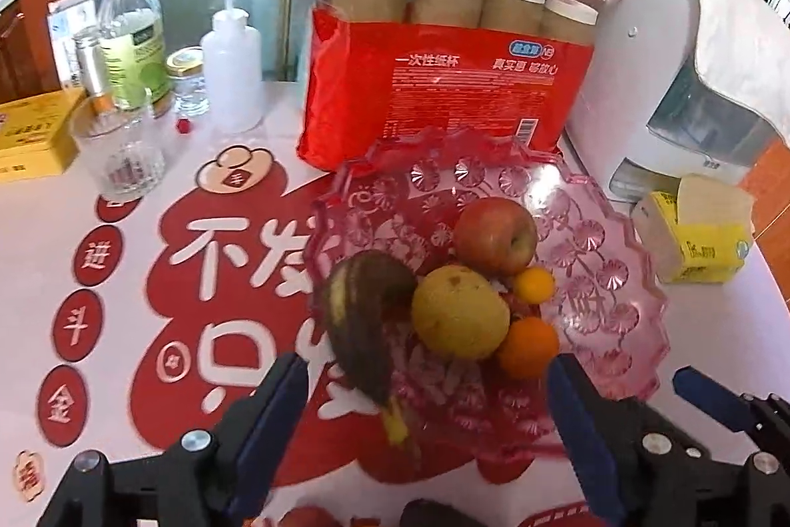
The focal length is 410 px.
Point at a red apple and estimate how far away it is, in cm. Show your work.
Pixel: (496, 235)
Opposite edges: (459, 215), (532, 257)
Size in pixels = sqrt((532 - 459)^2 + (257 - 215)^2) = 84 px
Real size ≈ 6.7 cm
Depth = focal length * real size / size in pixels = 410 * 6.7 / 84 = 32.7 cm
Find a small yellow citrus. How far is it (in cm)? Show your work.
Pixel: (534, 283)
Opposite edges: (516, 299), (551, 274)
Size in pixels = sqrt((551 - 516)^2 + (299 - 274)^2) = 43 px
Real size ≈ 3.5 cm
Depth = focal length * real size / size in pixels = 410 * 3.5 / 43 = 33.4 cm
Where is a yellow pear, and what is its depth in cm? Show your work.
Pixel: (458, 313)
Opposite edges: (417, 287), (500, 343)
Size in pixels = sqrt((500 - 417)^2 + (343 - 287)^2) = 100 px
Real size ≈ 6.3 cm
Depth = focal length * real size / size in pixels = 410 * 6.3 / 100 = 25.8 cm
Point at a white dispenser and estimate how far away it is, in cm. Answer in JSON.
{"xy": [678, 69], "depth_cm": 29.1}
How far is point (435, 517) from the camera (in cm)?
19.6
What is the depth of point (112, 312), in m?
0.252
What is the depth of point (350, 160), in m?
0.295
